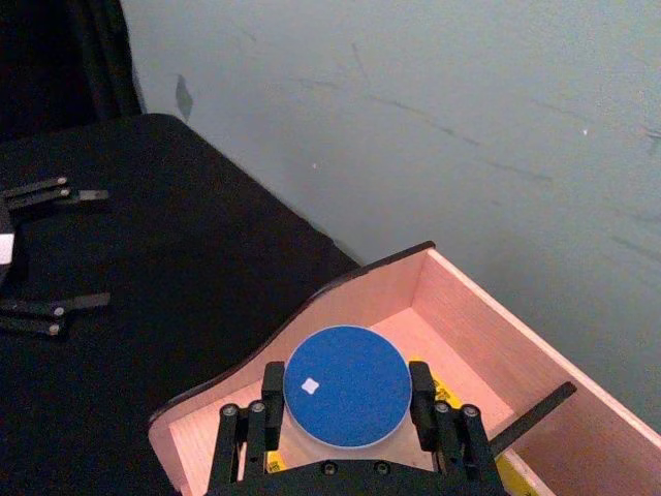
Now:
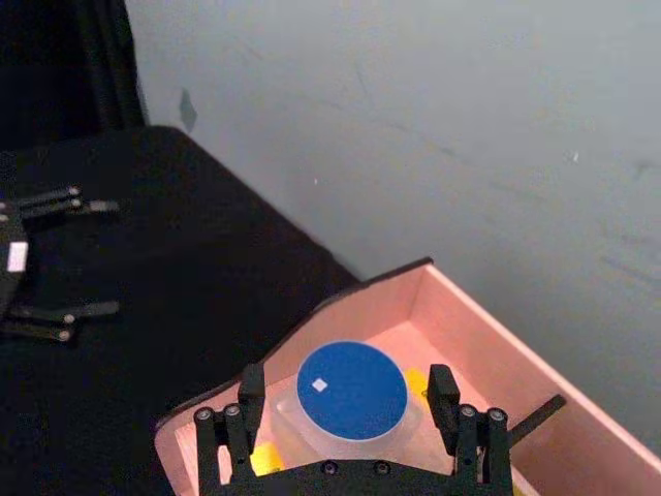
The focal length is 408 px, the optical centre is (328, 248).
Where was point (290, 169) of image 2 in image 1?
[288, 155]
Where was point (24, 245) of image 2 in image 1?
[10, 237]
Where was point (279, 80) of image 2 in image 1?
[274, 61]
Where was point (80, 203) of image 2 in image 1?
[68, 192]
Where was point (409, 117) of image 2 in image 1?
[409, 95]
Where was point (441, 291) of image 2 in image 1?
[444, 276]
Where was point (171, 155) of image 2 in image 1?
[168, 143]
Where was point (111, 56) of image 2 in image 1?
[104, 43]
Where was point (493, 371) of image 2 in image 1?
[498, 358]
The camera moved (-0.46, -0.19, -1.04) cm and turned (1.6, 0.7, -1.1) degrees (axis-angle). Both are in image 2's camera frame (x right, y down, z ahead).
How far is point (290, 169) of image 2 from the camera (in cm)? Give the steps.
In image 1: (288, 155)
Lens distortion: small
With the camera's turn undone = (288, 155) rotated by (-1.6, -0.7, 1.1) degrees = (285, 166)
Disparity in x = 285 - 290 = -5 px, too small to triangulate
Depth by eye ≈ 49.6 cm
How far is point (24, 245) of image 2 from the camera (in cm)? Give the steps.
In image 1: (10, 237)
Lens distortion: small
With the camera's turn undone = (10, 237) rotated by (-1.6, -0.7, 1.1) degrees = (2, 242)
Disparity in x = 2 - 24 = -22 px
Pixels from centre = 2 - 328 = -326 px
Depth = (focal length × move right - pixels from centre × move ahead) / disparity = (408 × (-0.46) - (-326) × (-1.04)) / (-22) = (-187.68 - 339.04) / (-22) = -526.72 / (-22) = 23.9 cm
